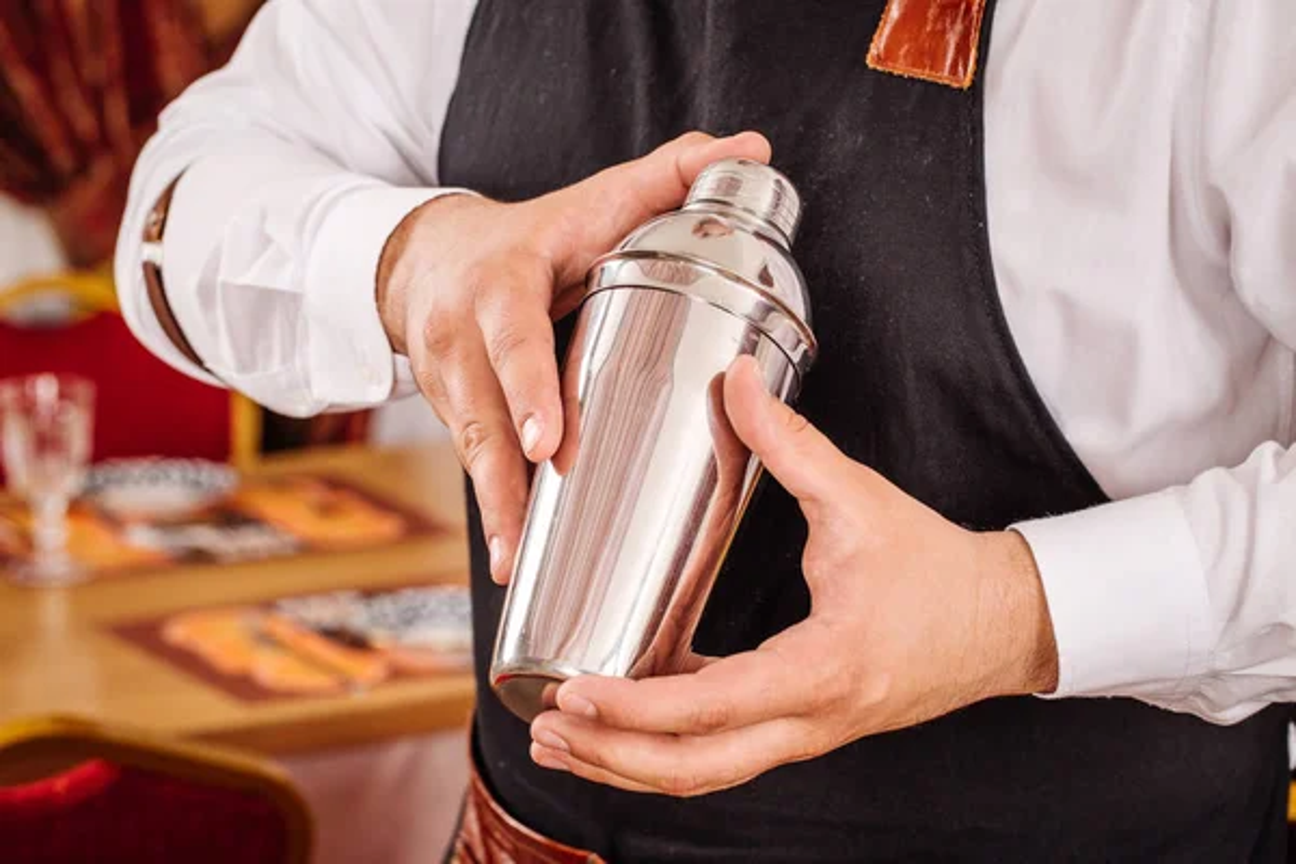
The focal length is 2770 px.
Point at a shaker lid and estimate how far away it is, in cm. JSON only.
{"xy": [750, 193], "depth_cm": 107.6}
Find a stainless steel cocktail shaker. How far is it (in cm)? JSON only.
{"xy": [655, 437], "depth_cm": 104.5}
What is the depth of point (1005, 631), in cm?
110.9
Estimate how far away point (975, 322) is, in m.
1.196
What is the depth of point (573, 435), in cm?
106.2
